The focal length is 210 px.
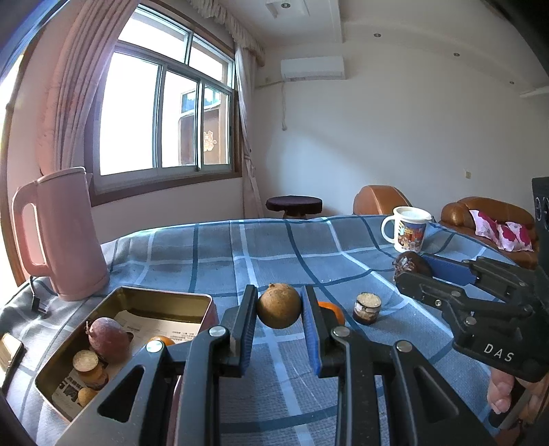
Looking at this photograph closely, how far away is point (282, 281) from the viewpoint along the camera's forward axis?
331 millimetres

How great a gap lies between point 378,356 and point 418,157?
2.757 metres

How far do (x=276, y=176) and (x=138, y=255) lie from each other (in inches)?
95.36

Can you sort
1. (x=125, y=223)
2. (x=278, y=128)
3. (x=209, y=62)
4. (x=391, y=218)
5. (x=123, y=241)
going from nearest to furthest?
(x=123, y=241) < (x=391, y=218) < (x=125, y=223) < (x=209, y=62) < (x=278, y=128)

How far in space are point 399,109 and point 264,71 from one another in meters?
1.817

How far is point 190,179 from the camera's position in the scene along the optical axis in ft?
5.187

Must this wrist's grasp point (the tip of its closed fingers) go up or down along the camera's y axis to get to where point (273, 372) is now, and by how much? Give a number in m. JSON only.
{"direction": "down", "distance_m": 0.095}

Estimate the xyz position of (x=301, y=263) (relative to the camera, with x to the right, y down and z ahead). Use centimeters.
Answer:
(4.7, 5.3, 40.0)

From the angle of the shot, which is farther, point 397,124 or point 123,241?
point 397,124

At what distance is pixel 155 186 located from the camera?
1231 mm

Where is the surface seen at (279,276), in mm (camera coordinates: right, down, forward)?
(5, 67, 346)

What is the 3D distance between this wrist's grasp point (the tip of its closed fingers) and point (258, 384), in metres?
0.105

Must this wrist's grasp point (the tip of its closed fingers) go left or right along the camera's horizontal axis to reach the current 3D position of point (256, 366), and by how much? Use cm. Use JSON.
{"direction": "left", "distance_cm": 2.0}

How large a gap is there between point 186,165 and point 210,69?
123.2cm

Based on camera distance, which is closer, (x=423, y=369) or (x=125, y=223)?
(x=423, y=369)

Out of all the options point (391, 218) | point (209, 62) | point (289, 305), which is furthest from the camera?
point (209, 62)

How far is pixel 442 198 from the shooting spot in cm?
203.2

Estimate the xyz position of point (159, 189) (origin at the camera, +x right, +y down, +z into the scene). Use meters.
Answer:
(-0.804, -0.322, 1.266)

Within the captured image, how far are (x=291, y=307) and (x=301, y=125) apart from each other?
2658 millimetres

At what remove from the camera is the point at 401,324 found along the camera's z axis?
0.220 metres

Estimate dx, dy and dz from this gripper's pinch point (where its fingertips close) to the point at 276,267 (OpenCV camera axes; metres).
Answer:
(0.001, 0.021, 0.247)

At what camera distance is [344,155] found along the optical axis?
2.305m

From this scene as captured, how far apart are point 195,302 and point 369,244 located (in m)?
0.408

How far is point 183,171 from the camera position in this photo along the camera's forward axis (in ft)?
5.238

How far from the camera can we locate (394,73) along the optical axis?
5.656 ft

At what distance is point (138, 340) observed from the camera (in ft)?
0.623

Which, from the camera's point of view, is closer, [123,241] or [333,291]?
[333,291]
